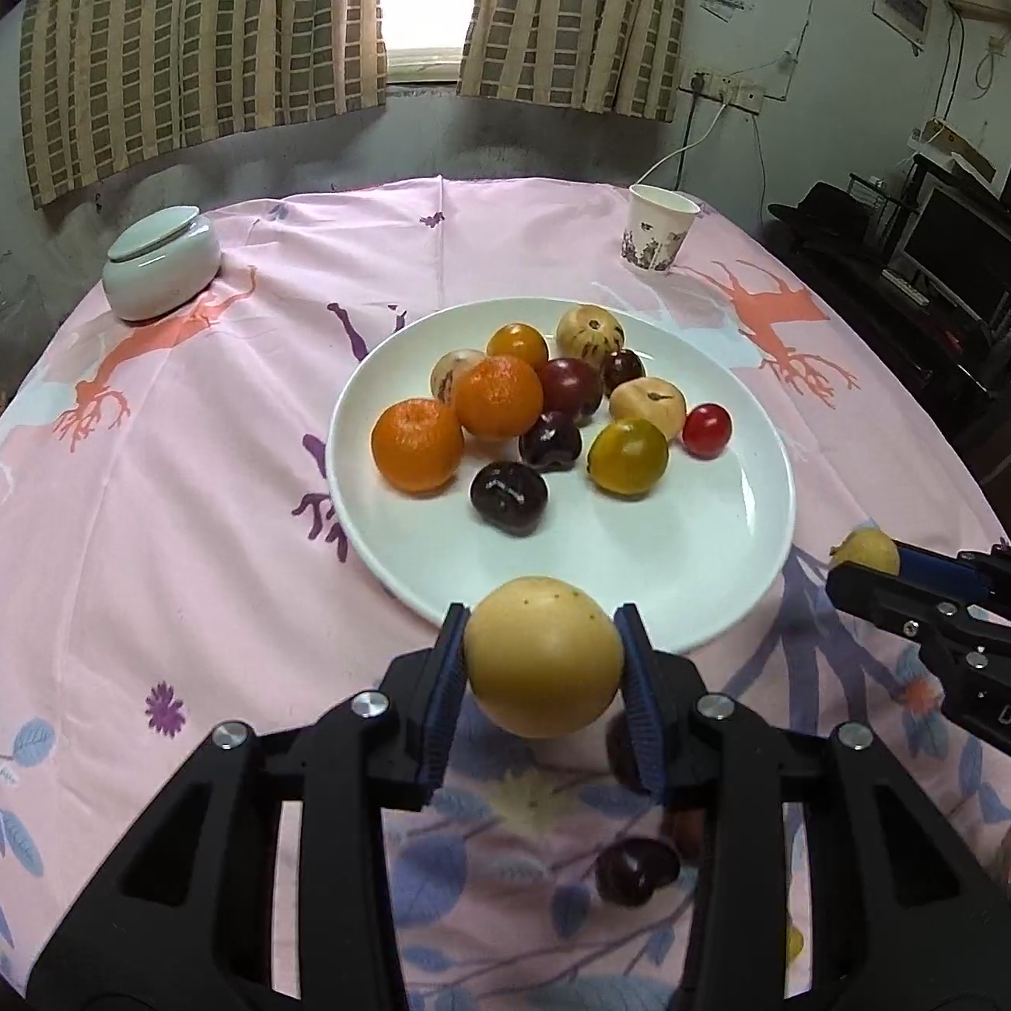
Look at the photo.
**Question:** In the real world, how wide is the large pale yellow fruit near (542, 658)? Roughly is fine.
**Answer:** Around 0.03 m

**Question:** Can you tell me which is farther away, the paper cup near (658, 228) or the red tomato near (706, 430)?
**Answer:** The paper cup

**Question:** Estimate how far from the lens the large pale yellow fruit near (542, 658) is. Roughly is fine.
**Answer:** Around 0.09 m

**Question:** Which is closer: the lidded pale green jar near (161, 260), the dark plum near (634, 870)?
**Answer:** The dark plum

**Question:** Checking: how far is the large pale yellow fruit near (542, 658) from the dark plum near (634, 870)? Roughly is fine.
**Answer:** Around 0.12 m

